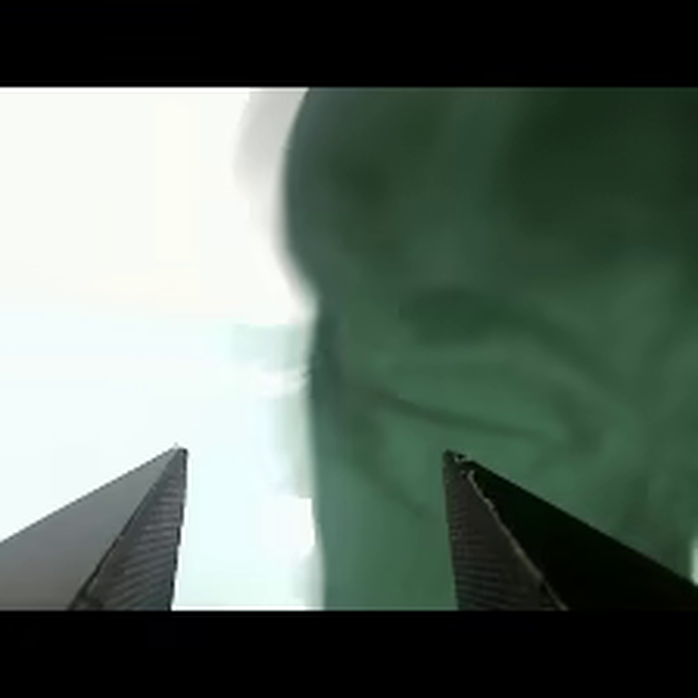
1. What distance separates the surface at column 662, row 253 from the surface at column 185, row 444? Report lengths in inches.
The segment joining the surface at column 662, row 253 and the surface at column 185, row 444 has a length of 7.1 inches.
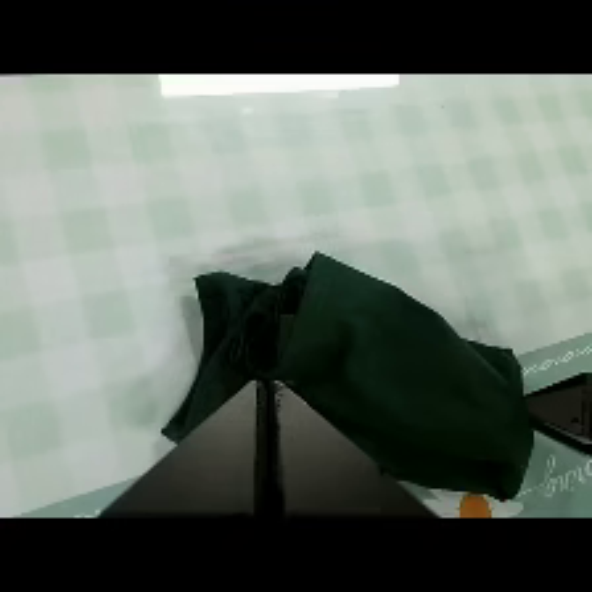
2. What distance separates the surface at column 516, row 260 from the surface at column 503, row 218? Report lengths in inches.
The segment joining the surface at column 516, row 260 and the surface at column 503, row 218 has a length of 2.1 inches.
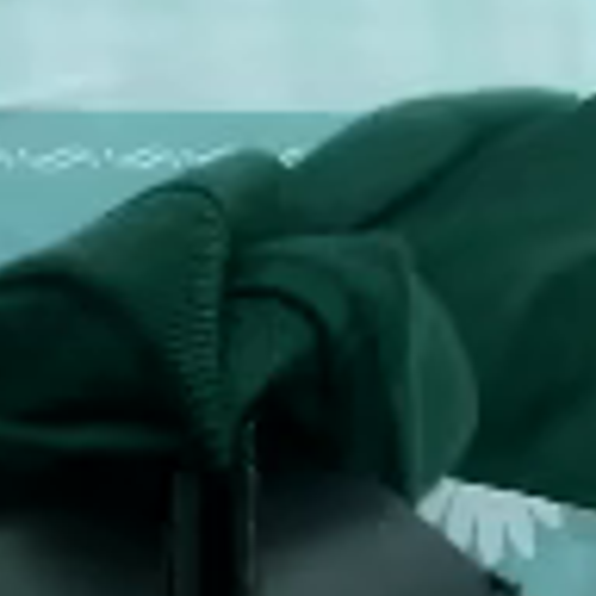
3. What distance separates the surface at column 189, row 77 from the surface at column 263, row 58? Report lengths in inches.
The segment joining the surface at column 189, row 77 and the surface at column 263, row 58 has a length of 1.4 inches.
